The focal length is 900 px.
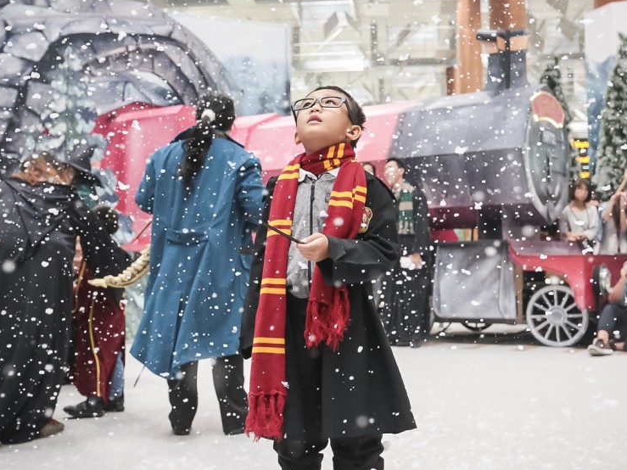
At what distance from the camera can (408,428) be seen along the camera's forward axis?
8.19ft

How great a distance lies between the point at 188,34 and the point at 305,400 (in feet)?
25.6

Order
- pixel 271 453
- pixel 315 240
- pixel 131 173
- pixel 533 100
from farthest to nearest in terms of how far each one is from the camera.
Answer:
pixel 131 173, pixel 533 100, pixel 271 453, pixel 315 240

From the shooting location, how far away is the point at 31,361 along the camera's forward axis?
14.7 feet

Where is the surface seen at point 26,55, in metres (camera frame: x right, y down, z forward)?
(-2.72, -1.70, 8.62)

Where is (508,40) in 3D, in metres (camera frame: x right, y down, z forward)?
(1.98, -1.98, 9.09)

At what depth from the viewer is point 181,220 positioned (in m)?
4.51

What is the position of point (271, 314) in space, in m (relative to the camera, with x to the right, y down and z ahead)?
(-0.12, 0.23, 2.61)

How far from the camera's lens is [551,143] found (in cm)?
899

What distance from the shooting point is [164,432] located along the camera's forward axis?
4764mm

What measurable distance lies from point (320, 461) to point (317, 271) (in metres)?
0.59

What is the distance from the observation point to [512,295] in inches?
342

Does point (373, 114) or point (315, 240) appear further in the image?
point (373, 114)

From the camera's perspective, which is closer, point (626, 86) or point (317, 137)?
point (317, 137)

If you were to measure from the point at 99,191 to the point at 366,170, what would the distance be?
7067 millimetres

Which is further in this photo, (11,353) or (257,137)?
(257,137)

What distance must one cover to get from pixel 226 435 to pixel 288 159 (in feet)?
17.3

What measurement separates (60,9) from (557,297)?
5673 mm

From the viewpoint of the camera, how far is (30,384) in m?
4.48

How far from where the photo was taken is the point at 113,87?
9937 millimetres

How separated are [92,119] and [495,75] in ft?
13.5

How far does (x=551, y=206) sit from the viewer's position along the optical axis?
28.8 feet

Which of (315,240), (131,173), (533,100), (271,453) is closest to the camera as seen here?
(315,240)
